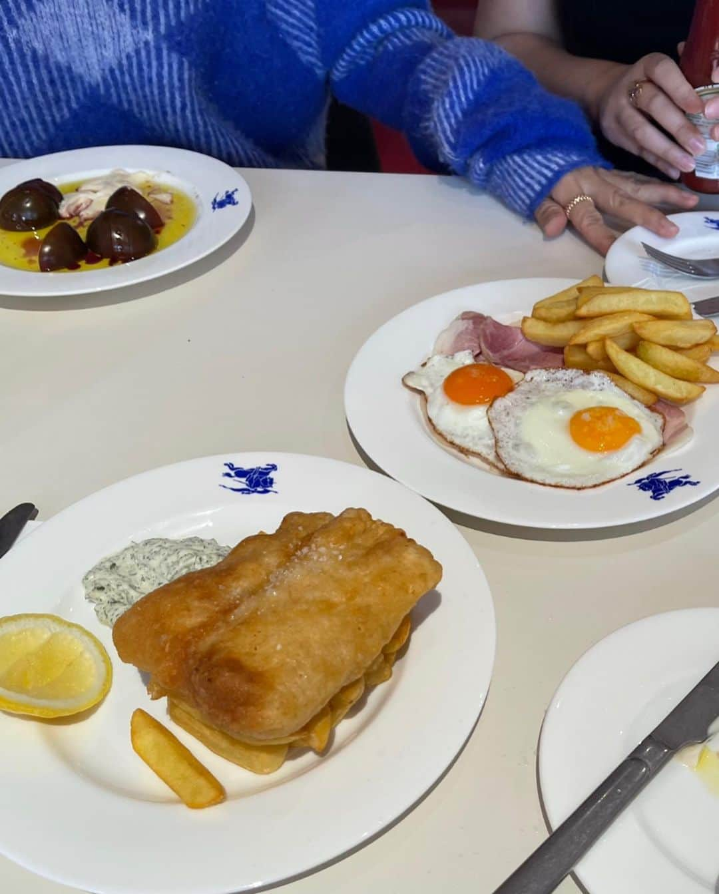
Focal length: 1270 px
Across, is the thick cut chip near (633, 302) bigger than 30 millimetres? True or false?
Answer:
False
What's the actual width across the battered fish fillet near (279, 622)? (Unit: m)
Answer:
0.09 metres
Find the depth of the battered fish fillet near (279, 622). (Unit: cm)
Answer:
63 centimetres
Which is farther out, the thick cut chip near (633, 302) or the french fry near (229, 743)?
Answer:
The thick cut chip
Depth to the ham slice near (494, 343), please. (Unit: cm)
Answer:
86 centimetres
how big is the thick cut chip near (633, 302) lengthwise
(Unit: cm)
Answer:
7 centimetres
